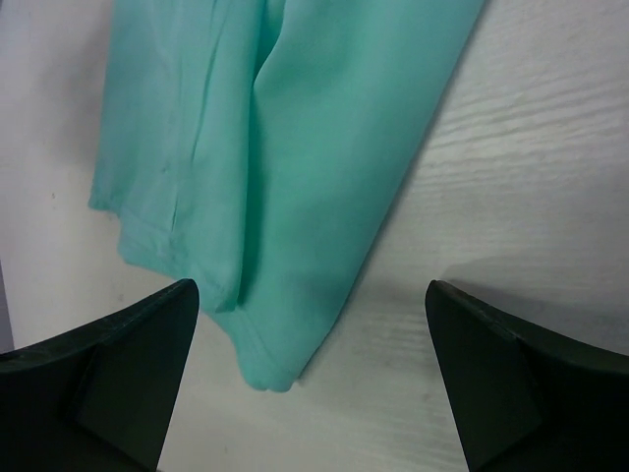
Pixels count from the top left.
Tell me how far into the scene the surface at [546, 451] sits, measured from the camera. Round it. 3 inches.
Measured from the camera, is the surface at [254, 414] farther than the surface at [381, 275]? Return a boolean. True
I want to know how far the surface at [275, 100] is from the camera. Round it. 7 inches.
